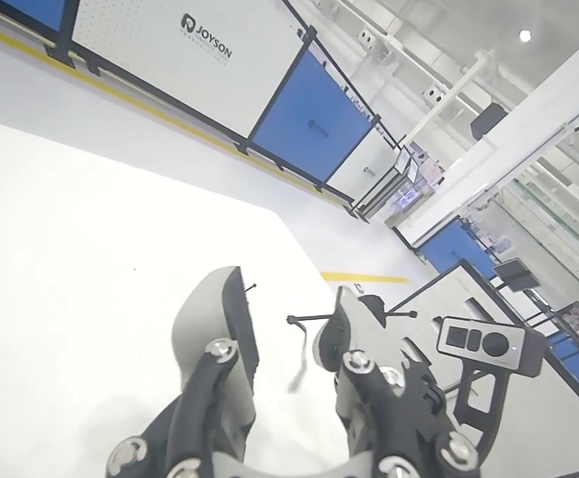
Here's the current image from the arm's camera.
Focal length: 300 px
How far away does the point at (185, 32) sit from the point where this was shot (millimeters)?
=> roughly 1940 mm
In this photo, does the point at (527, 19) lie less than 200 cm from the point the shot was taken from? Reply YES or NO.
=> NO
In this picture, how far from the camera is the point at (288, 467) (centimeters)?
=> roughly 26.7 cm
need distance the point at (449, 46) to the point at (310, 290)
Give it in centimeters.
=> roughly 565.3 cm
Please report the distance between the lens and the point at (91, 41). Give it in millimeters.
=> roughly 1796 mm
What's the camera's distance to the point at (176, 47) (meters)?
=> roughly 1.972 m
